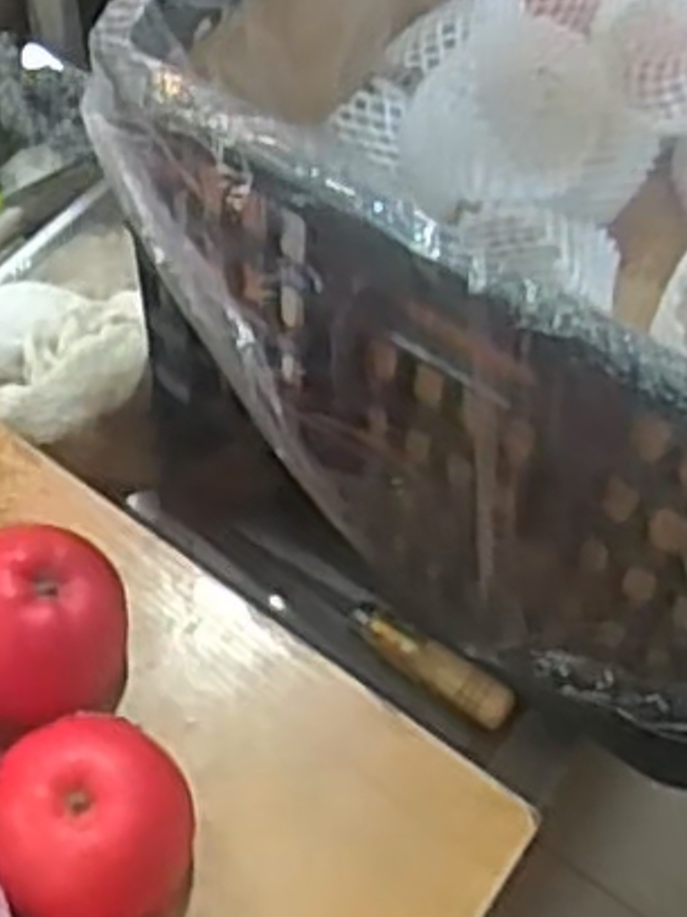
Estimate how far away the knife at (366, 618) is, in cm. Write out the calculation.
Opposite edges: (242, 532), (509, 719)
True size across the line of sight ≈ 18.1 cm
Apparent size = √((509 - 242)² + (719 - 532)²) = 326 px
Focal length ≈ 1340 px
Distance from the camera = focal length · true size / apparent size = 1340 · 18.1 / 326 = 74.4 cm
